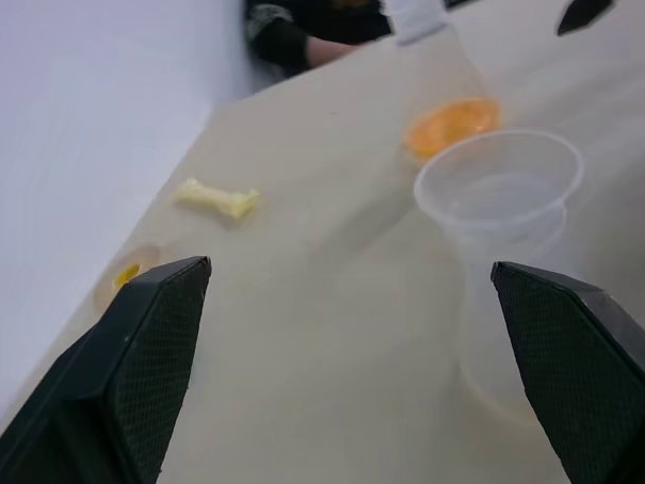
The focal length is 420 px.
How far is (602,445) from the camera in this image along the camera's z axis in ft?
0.210

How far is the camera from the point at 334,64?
80.5 centimetres

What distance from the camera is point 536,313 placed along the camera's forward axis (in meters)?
0.083

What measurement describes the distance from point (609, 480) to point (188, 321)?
7.6 centimetres

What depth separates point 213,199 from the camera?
1.866ft

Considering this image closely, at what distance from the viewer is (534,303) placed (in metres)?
0.084

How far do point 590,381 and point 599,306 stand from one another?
0.041 feet

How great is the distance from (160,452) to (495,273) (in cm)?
8.5

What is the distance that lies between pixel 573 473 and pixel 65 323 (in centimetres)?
61.7

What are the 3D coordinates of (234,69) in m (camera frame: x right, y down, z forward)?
(-0.200, -0.391, 0.950)

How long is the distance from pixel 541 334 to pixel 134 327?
7.4 centimetres

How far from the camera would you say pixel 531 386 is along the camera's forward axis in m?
0.084

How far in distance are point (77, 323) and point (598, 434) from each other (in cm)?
58.8

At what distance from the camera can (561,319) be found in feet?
0.244

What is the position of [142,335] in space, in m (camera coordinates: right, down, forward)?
(-0.028, 0.014, 0.064)

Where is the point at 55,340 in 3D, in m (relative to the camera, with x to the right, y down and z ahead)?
(-0.341, 0.127, 0.529)

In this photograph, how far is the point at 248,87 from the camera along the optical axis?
0.987 metres

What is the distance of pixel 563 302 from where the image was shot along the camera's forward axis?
7.4 cm
